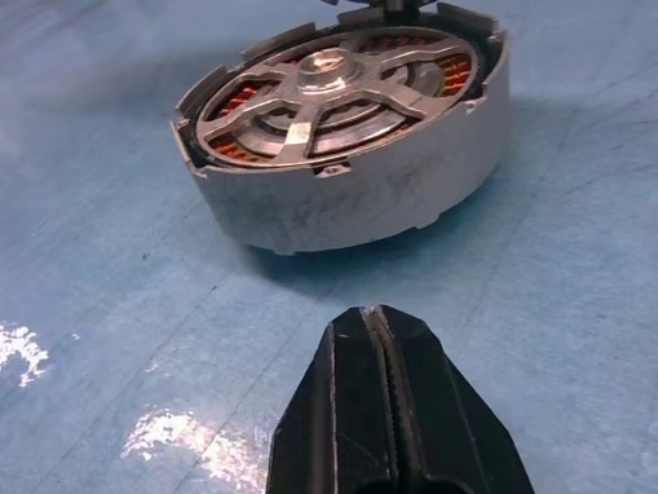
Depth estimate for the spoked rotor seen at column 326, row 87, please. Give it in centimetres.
14.8 centimetres
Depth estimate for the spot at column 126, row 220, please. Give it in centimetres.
18.7 centimetres
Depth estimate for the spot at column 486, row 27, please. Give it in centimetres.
14.4 centimetres
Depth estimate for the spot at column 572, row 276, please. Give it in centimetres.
11.8 centimetres
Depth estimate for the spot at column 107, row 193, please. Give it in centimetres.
20.6 centimetres
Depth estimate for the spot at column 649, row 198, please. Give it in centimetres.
12.8 centimetres
